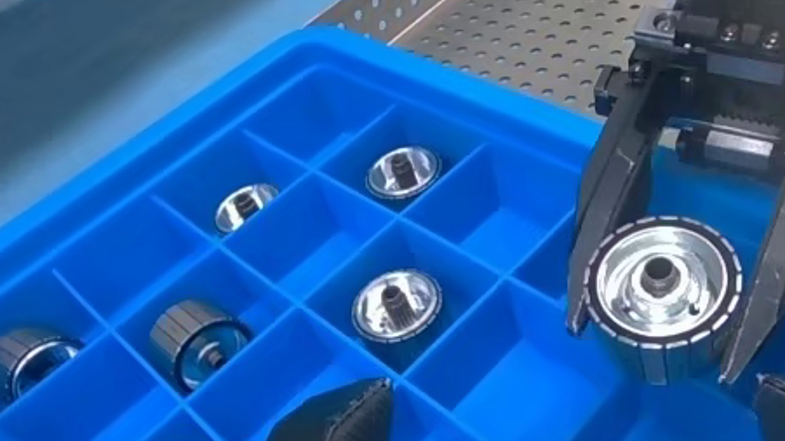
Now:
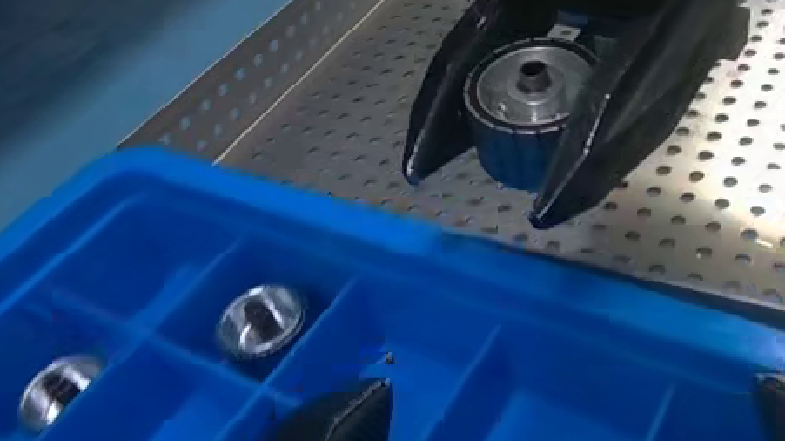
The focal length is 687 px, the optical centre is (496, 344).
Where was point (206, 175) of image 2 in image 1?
[375, 52]
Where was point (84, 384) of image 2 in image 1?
[262, 204]
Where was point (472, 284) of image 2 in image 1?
[575, 150]
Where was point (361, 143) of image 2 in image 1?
[504, 47]
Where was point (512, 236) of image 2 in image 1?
hidden
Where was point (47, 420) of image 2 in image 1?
[233, 227]
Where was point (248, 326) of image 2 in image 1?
[392, 176]
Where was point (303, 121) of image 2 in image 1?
[457, 24]
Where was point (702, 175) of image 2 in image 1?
out of view
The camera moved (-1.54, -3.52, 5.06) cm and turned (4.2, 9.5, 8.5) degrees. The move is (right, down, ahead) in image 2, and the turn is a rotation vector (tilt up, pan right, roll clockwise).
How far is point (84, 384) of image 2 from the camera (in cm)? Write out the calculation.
In image 1: (262, 204)
Lens distortion: small
Corrected for the turn = (262, 204) rotated by (-4.2, -9.5, -8.5) degrees = (114, 294)
Disparity in y = 294 − 384 = -90 px
Pixels from centre = 294 − 344 = -50 px
Depth = (focal length × move down − pixels from centre × move ahead) ÷ disparity = (687 × (-3.52) − (-50) × 5.06) ÷ (-90) = (-2418.24 − (-253)) ÷ (-90) = -2165.24 ÷ (-90) = 24.1 cm
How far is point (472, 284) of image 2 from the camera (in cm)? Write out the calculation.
In image 1: (575, 150)
Lens distortion: small
Corrected for the turn = (575, 150) rotated by (-4.2, -9.5, -8.5) degrees = (435, 203)
Disparity in y = 203 − 284 = -81 px
Pixels from centre = 203 − 344 = -141 px
Depth = (focal length × move down − pixels from centre × move ahead) ÷ disparity = (687 × (-3.52) − (-141) × 5.06) ÷ (-81) = (-2418.24 − (-713.46)) ÷ (-81) = -1704.78 ÷ (-81) = 21.0 cm
